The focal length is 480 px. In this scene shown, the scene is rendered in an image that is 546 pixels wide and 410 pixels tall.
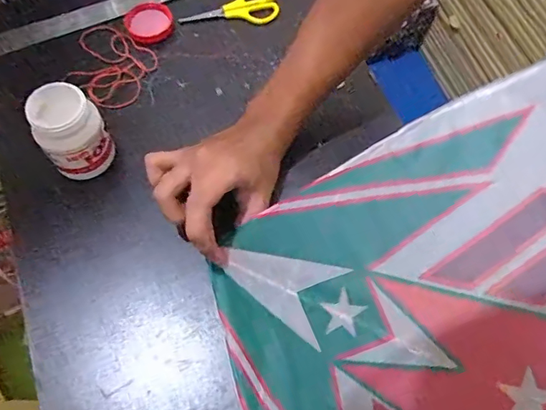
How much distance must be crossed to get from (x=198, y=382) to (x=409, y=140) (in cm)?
25.9

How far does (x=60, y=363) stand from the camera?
401mm

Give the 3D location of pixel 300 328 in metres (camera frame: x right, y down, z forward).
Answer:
(0.021, 0.096, 0.375)

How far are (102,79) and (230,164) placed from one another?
223 mm

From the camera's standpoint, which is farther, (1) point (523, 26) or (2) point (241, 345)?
(1) point (523, 26)

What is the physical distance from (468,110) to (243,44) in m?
0.279

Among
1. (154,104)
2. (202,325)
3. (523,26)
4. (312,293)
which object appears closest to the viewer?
(312,293)

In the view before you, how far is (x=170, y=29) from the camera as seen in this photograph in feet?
1.802

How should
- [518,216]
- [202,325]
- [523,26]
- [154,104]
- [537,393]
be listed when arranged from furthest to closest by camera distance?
[523,26] → [154,104] → [202,325] → [518,216] → [537,393]

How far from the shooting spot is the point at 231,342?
1.315ft

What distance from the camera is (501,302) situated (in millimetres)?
321

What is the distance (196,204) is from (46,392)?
7.90 inches

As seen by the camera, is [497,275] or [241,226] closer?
[497,275]

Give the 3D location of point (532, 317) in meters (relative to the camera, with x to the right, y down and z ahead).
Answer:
(0.167, 0.072, 0.311)

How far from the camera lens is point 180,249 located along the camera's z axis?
0.442 metres

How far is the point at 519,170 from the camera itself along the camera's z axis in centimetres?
34.0

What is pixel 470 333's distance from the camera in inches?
12.71

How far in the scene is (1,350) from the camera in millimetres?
1004

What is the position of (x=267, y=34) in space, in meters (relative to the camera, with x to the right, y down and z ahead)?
(-0.006, -0.194, 0.551)

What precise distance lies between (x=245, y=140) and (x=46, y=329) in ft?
0.771

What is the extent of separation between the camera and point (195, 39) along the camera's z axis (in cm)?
55.0

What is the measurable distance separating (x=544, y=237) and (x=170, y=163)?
11.67 inches

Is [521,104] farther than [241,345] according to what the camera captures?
No
